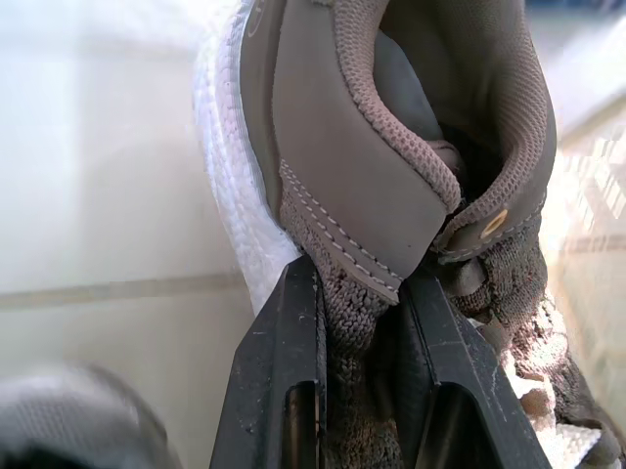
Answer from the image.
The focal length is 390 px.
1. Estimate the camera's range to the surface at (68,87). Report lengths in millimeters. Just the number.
169
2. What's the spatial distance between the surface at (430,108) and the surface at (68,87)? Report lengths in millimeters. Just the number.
161
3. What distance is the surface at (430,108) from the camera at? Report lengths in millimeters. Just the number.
91
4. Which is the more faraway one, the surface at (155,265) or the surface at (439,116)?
surface at (155,265)
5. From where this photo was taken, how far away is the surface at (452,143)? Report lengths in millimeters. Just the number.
93
